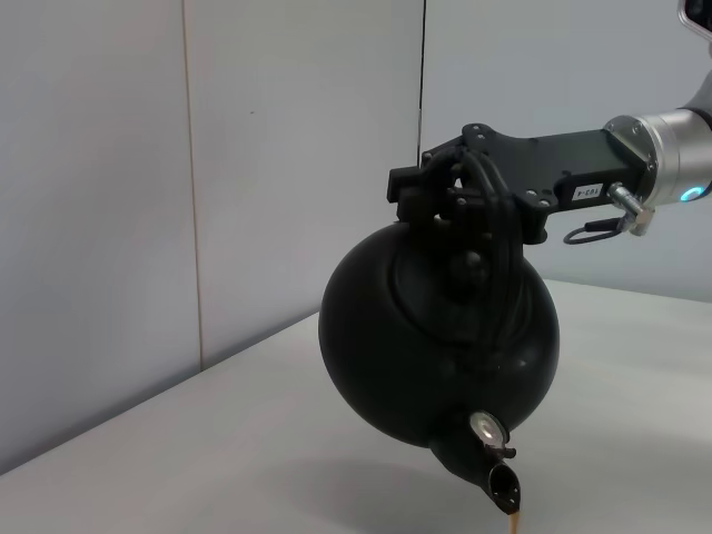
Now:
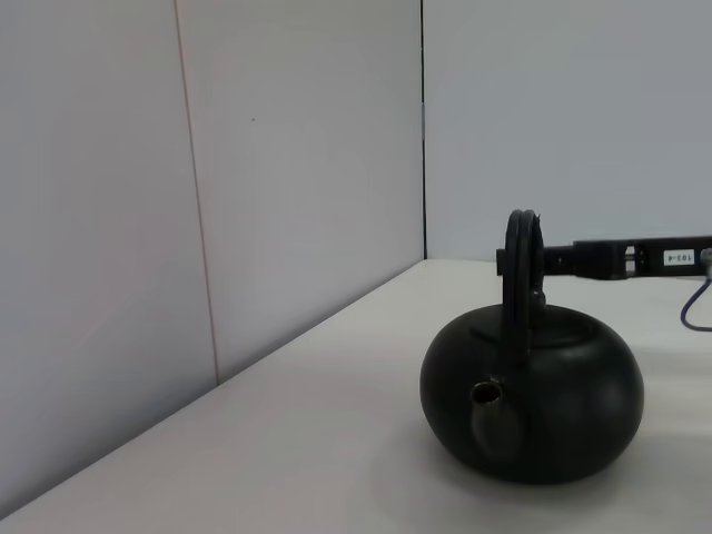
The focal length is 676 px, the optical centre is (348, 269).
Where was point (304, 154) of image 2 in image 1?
[299, 152]
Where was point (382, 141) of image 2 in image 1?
[377, 145]
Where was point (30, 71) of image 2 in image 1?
[35, 51]
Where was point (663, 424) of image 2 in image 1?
[633, 429]
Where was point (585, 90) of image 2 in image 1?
[578, 107]
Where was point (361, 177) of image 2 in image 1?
[354, 179]
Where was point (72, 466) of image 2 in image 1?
[53, 441]
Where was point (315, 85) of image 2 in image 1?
[314, 85]
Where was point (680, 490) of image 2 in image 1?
[644, 491]
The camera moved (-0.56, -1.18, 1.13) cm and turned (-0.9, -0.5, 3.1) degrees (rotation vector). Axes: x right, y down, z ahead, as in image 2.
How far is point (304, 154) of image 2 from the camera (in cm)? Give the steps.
Match in image 1: (299, 152)
Lens distortion: small
Without the rotation = (299, 152) rotated by (0.9, 0.5, -3.1) degrees = (298, 144)
Shift in y = 144 - 154 = -10 px
Pixels from centre = 144 - 269 = -125 px
Depth = (focal length * move down - pixels from centre * move ahead) / shift = (676 * (-1.18) - (-125) * 1.13) / (-10) = (-797.68 - (-141.25)) / (-10) = -656.43 / (-10) = 65.6 cm
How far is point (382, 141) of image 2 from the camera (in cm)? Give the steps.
Match in image 1: (377, 145)
Lens distortion: small
Without the rotation = (377, 145) rotated by (0.9, 0.5, -3.1) degrees = (376, 132)
Shift in y = 132 - 141 = -9 px, too small to triangulate
Depth by eye ~ 78.9 cm
